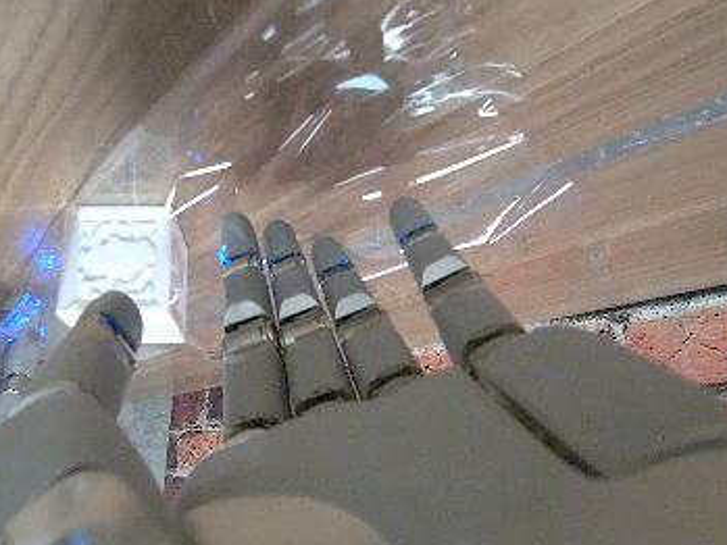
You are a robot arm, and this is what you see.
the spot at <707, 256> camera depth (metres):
0.361
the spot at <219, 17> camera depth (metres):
0.133
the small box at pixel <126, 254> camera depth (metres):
0.207
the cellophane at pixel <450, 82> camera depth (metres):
0.174
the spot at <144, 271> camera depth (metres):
0.208
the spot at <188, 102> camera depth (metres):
0.160
